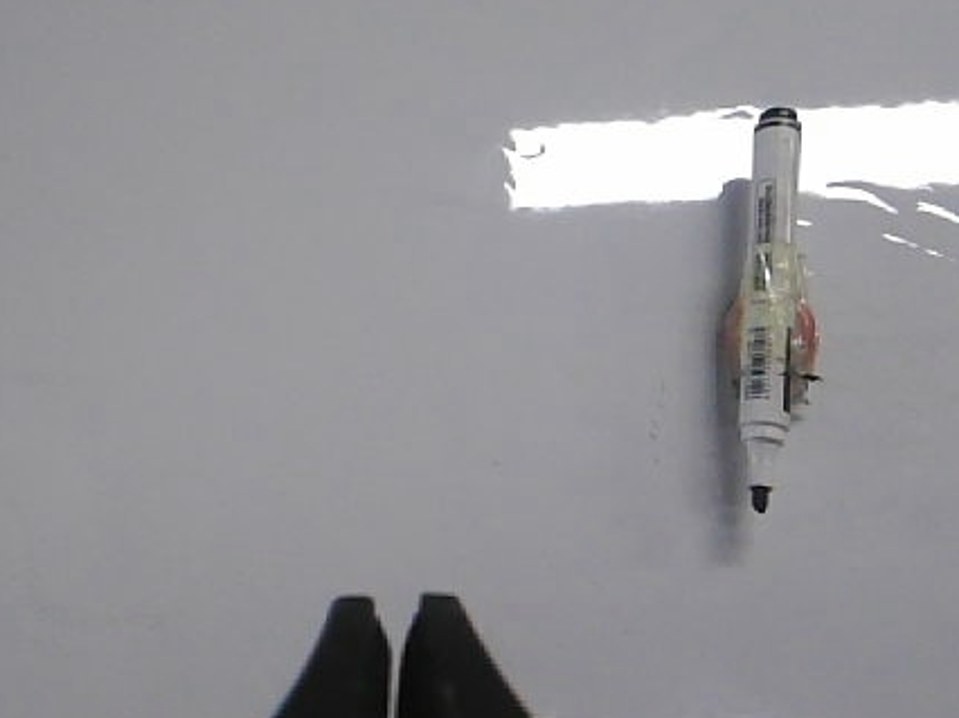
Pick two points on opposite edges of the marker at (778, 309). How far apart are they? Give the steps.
Real size ≈ 2.3 cm
Opposite edges: (739, 311), (808, 309)
Size in the image = √((808 - 739)² + (311 - 309)²) = 69 px
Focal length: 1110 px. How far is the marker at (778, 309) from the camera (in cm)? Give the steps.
Depth = focal length × real size / size in the image = 1110 × 2.3 / 69 = 37.0 cm
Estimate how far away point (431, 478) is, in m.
0.350
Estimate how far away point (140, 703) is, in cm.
32.5
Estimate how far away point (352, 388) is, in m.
0.361
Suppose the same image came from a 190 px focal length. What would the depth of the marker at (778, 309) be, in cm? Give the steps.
Depth = focal length × real size / size in the image = 190 × 2.3 / 69 = 6.3 cm
